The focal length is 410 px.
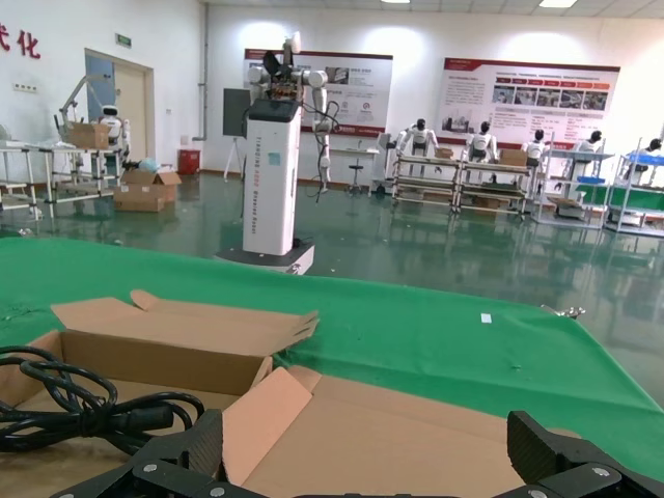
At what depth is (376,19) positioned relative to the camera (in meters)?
6.071

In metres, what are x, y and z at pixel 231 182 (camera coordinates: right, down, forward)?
(-1.690, -1.146, 6.716)

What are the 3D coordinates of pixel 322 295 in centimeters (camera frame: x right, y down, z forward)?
(-2.2, 8.0, 74.2)

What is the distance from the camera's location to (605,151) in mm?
5681

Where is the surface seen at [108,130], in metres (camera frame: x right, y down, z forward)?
(-2.649, -1.423, 4.726)

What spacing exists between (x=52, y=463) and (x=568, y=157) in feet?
21.047

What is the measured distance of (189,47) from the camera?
652.2 centimetres

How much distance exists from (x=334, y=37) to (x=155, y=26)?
8.687 ft

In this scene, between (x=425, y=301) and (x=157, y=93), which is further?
(x=157, y=93)

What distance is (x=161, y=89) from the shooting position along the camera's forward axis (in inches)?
242.91

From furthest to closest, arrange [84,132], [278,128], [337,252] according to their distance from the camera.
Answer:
[84,132] > [337,252] > [278,128]

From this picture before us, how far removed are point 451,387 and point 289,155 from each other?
7.042 feet

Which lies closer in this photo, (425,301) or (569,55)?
(425,301)

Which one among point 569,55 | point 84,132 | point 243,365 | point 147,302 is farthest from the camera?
point 569,55

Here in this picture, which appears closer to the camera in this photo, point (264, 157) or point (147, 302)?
point (147, 302)

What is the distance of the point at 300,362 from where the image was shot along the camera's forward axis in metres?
0.527

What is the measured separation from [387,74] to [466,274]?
4.025 m

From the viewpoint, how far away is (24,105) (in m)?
4.495

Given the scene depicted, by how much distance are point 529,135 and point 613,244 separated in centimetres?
213.7

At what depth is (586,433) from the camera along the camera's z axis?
0.435m

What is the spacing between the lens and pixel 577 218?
5497 millimetres

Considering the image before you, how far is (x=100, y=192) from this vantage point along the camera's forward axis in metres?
4.931

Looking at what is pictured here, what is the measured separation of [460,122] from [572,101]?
1583 millimetres
